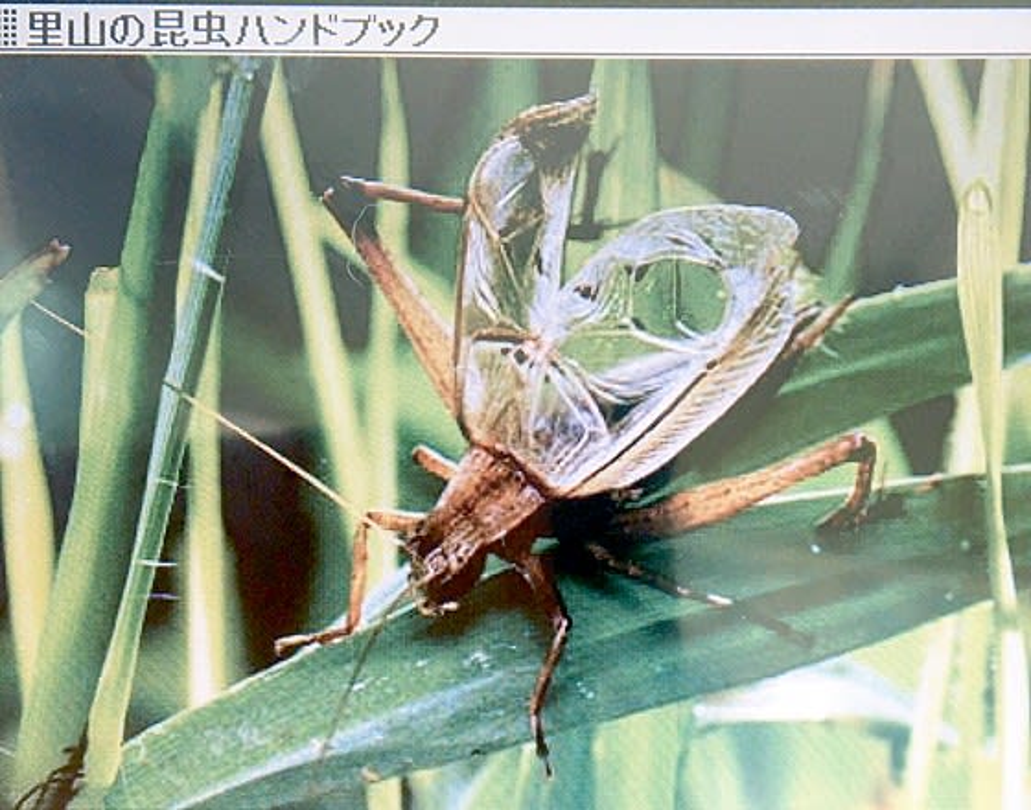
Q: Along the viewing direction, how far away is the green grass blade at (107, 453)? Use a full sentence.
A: From the look of it, the green grass blade at (107, 453) is 14 centimetres from the camera.
